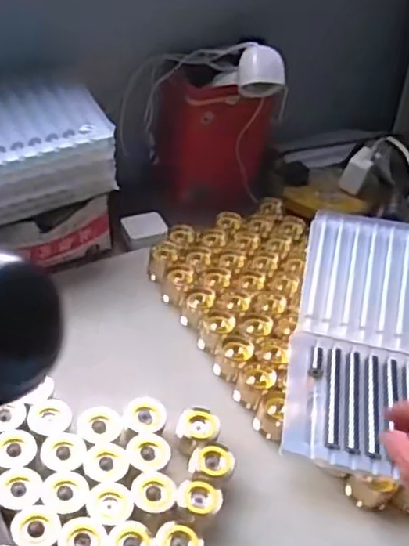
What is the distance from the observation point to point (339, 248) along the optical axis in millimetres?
765

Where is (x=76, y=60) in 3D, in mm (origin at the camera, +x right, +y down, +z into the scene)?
(-165, -266, 816)

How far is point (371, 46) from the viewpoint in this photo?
961 millimetres

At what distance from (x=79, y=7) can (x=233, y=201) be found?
0.323 m

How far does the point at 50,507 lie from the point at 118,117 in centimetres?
54.4

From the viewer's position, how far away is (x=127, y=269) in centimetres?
96.7

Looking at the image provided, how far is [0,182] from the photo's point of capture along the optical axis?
670mm

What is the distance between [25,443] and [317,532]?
0.970 feet

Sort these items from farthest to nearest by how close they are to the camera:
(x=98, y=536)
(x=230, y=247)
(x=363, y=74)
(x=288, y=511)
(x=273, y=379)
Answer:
(x=363, y=74)
(x=230, y=247)
(x=273, y=379)
(x=288, y=511)
(x=98, y=536)

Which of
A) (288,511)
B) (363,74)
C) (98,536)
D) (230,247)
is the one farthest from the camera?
(363,74)

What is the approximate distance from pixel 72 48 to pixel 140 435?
50.3 cm

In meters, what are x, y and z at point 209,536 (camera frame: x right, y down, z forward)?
(0.006, 0.251, 0.567)

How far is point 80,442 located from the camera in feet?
1.864

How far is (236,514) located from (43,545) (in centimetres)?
19.4

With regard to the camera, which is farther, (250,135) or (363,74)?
(363,74)

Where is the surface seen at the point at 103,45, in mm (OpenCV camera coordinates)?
(-131, -285, 824)

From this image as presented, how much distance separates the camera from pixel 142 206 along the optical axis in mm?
896

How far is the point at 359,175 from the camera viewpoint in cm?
93.1

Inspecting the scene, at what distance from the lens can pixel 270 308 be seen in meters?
0.749

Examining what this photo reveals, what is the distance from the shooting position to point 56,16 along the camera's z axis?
2.592ft

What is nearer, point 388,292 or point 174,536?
point 174,536

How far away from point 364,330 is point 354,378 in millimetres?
69

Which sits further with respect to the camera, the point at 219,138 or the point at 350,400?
the point at 219,138
